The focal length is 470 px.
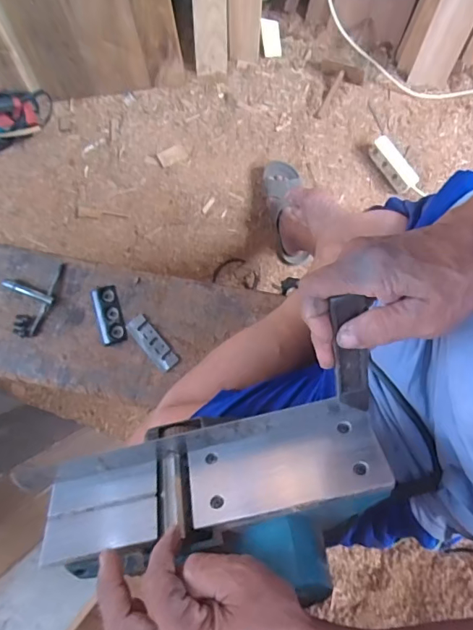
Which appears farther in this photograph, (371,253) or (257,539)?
(257,539)

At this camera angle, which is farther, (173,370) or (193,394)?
(173,370)

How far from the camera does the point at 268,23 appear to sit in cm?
135.9

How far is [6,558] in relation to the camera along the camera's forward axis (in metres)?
0.677

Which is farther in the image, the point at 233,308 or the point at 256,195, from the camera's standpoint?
the point at 256,195

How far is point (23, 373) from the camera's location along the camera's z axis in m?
0.626

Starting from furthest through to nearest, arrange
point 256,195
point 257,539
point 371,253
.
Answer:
point 256,195 → point 257,539 → point 371,253

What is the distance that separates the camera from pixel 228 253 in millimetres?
1282

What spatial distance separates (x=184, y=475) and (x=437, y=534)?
262 mm

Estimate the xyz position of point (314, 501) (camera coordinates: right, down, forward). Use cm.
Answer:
(5.9, 14.2, 35.6)

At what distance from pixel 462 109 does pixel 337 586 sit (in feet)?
4.106

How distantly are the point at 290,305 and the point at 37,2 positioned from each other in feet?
3.688

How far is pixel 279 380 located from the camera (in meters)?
0.502

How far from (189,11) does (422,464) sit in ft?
4.732

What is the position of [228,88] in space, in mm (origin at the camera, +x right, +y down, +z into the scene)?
(-24, -657, 1360)

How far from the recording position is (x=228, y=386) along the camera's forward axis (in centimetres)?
50.4

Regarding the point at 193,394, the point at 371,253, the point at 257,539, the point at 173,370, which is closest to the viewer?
the point at 371,253

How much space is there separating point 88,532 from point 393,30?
174.2cm

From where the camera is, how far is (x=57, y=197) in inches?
52.85

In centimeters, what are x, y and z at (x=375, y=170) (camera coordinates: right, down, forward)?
(38.3, -39.9, 129.8)

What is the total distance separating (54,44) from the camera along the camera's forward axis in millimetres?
1261

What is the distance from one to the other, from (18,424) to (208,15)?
1.146 m

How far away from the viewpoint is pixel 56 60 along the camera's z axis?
1.294m
